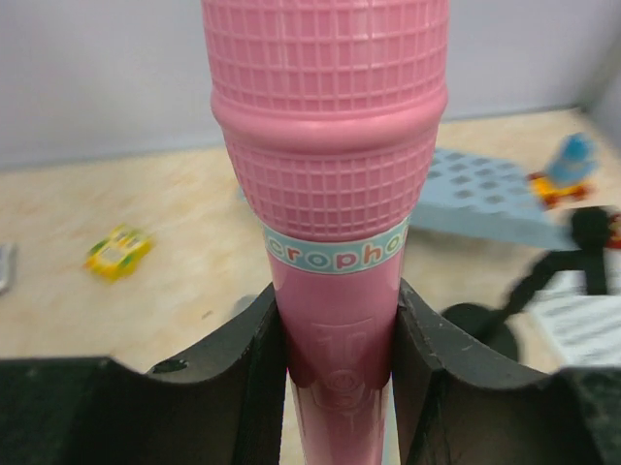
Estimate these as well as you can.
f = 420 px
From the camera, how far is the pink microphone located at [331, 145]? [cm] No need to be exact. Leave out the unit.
7
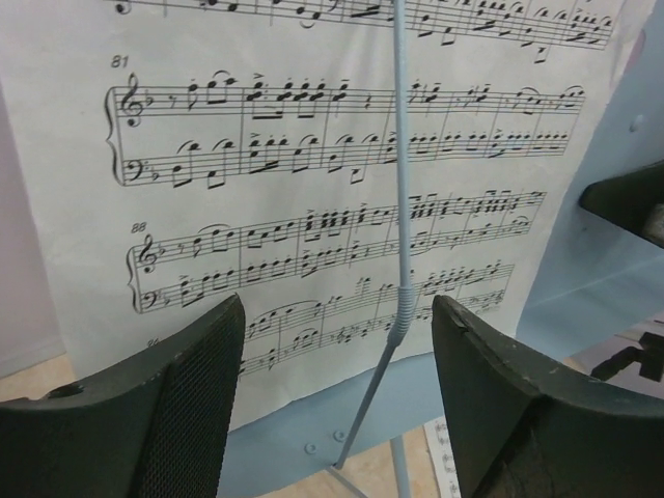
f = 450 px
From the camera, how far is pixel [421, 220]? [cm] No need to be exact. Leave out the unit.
18
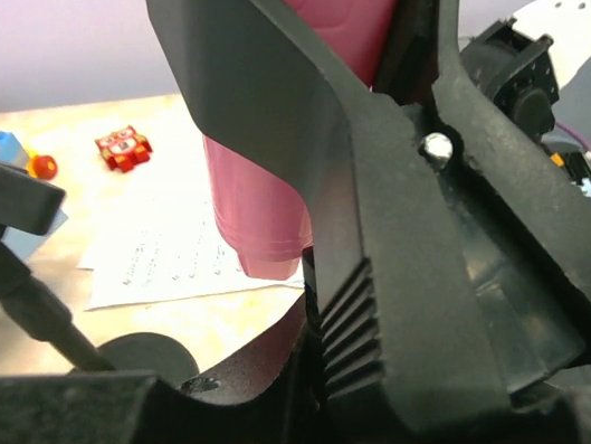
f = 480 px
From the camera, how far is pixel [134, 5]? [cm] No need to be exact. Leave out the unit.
70
